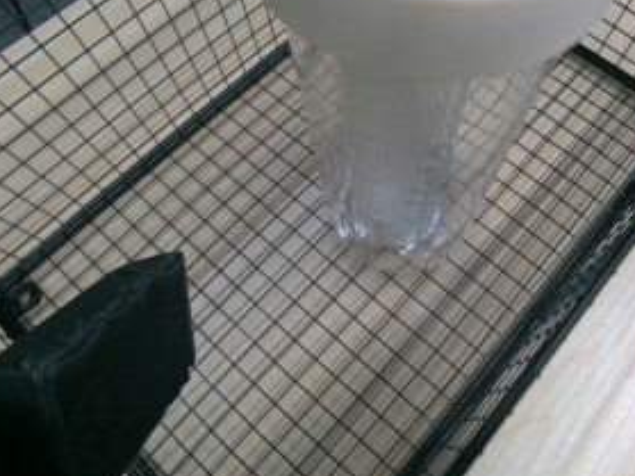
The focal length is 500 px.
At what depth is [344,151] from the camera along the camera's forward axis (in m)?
0.137

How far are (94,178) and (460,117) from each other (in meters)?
0.232

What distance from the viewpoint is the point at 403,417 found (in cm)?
22.3

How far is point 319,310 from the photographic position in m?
0.244

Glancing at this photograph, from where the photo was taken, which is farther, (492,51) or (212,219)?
(212,219)

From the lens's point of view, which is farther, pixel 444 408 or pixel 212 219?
pixel 212 219

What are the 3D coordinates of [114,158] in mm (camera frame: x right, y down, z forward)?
(-110, -44, 287)

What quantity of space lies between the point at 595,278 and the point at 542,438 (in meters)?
0.115

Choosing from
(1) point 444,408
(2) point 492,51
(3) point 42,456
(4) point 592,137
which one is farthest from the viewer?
(4) point 592,137

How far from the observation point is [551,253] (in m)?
0.240

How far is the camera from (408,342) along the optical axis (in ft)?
0.770

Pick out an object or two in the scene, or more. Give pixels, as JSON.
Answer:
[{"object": "clear jar", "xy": [408, 169]}]

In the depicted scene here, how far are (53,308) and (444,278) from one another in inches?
7.60

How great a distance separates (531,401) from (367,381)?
3.04 inches

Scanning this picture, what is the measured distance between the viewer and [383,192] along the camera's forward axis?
0.148 m

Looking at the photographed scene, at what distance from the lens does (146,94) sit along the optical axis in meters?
0.299

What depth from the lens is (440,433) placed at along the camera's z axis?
0.215 meters

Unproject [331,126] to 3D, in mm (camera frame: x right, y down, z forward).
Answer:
(4, -30, 132)
